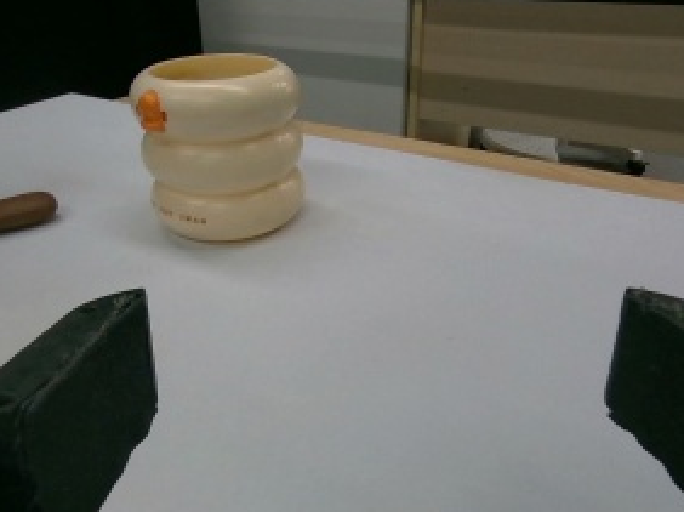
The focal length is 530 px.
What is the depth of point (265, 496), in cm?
18.5
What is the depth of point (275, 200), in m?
0.33
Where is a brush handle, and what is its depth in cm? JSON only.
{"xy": [18, 212], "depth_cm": 35.3}
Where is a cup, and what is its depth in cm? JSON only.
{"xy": [214, 103], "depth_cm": 28.7}
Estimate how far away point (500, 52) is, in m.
1.35
